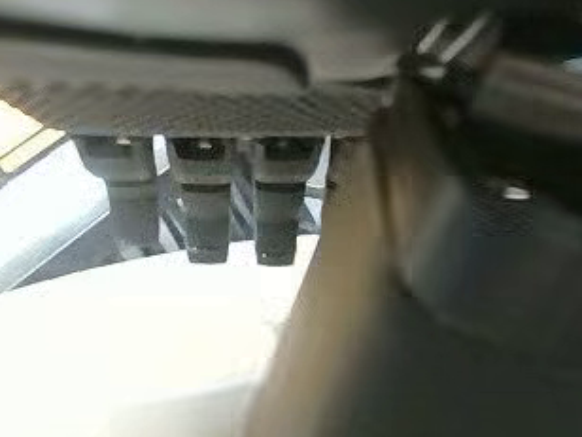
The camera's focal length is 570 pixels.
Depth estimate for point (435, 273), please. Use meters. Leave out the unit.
0.049
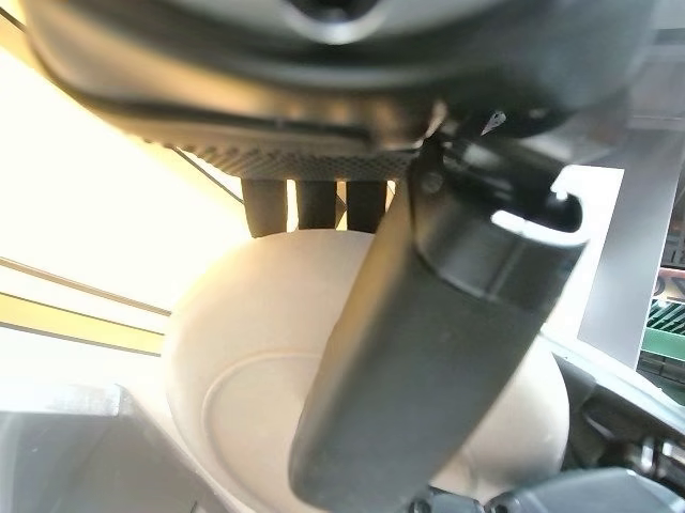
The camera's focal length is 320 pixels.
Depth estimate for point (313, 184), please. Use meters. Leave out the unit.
0.112
